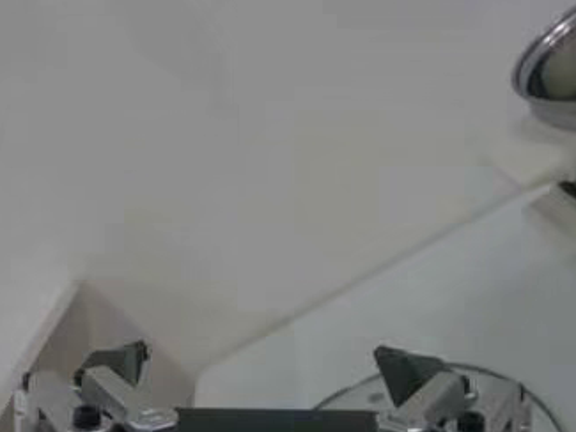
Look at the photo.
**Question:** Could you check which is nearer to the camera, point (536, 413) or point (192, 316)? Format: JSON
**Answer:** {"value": "point (536, 413)"}

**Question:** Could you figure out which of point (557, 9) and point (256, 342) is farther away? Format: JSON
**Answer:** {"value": "point (256, 342)"}

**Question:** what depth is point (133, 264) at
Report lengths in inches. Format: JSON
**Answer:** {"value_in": 29.2}

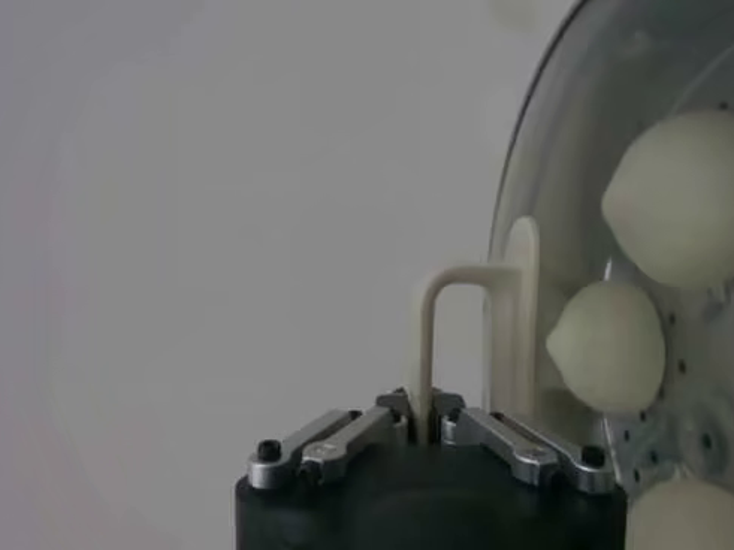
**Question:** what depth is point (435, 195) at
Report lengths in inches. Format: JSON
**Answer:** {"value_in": 20.1}

